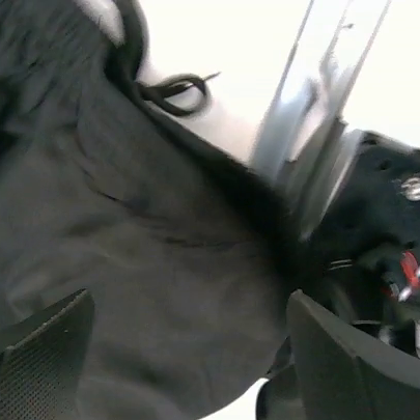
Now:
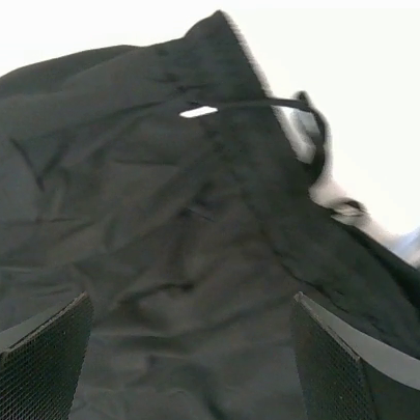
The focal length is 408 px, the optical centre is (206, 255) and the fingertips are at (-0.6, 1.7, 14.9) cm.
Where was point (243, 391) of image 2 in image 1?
[169, 347]
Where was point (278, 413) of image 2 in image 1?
[220, 358]
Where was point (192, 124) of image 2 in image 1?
out of view
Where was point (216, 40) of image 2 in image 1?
out of view
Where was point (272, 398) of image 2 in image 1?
[204, 342]
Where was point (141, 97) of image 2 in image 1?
out of view
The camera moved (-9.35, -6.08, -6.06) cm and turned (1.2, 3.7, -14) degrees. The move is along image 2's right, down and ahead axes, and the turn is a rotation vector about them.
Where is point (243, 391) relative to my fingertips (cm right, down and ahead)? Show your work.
In image 1: (169, 347)
Lens distortion: small
With the camera's turn undone = (169, 347) rotated by (-1.2, -3.7, 14) degrees = (120, 342)
Parallax in x = 120 - 243 = -123 px
Pixels from centre = 120 - 206 = -86 px
Depth = (focal length * move right - pixels from centre * move ahead) / parallax = (408 * (-9.35) - (-86) * (-6.06)) / (-123) = (-3814.8 - 521.16) / (-123) = -4335.96 / (-123) = 35.3 cm
Right of the camera = (x - centre x) * depth / focal length = (243 - 206) * 35.3 / 408 = 3.2 cm
Down from the camera = (y - centre y) * depth / focal length = (391 - 255) * 35.3 / 408 = 11.8 cm
Offset = (right, down, depth) - fingertips = (3.2, 11.8, 35.3) - (-0.6, 1.7, 14.9) = (3.8, 10.1, 20.4) cm
Would the fingertips close on that exact spot? no
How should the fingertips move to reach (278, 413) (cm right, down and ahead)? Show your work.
In image 1: (220, 358)
Lens distortion: small
With the camera's turn undone = (220, 358) rotated by (-1.2, -3.7, 14) degrees = (167, 364)
Parallax in x = 167 - 278 = -111 px
Pixels from centre = 167 - 206 = -39 px
Depth = (focal length * move right - pixels from centre * move ahead) / parallax = (408 * (-9.35) - (-39) * (-6.06)) / (-111) = (-3814.8 - 236.34) / (-111) = -4051.14 / (-111) = 36.5 cm
Right of the camera ~ 6.5 cm
Down from the camera ~ 14.3 cm
Offset = (right, down, depth) - fingertips = (6.5, 14.3, 36.5) - (-0.6, 1.7, 14.9) = (7.1, 12.6, 21.6) cm
Would the fingertips close on that exact spot? no
